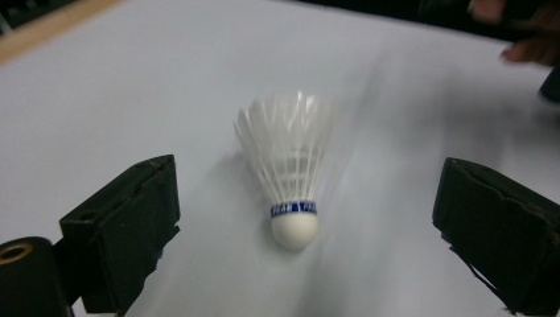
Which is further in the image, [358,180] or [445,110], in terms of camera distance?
[445,110]

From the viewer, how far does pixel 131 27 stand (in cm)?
33.0

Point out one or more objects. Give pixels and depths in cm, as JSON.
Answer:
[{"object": "shuttlecock", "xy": [288, 173], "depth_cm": 15.7}]

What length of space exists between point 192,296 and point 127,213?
0.320ft

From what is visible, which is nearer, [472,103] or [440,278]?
[440,278]

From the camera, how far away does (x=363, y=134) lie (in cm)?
22.5

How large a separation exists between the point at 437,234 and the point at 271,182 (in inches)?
4.16

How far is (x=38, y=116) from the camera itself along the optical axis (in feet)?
0.752

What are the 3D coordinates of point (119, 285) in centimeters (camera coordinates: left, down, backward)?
(3.6, 2.9, -6.4)

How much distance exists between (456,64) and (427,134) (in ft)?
0.401

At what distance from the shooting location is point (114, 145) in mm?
211

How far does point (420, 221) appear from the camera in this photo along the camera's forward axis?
0.177 meters

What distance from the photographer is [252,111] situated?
0.544 feet

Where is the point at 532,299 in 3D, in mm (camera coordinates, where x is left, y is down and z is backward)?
(-53, 30, -60)

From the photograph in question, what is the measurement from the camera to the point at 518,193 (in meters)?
0.067

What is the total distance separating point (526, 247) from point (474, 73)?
0.926 ft

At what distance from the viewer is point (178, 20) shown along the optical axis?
343mm

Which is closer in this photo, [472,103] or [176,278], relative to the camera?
[176,278]
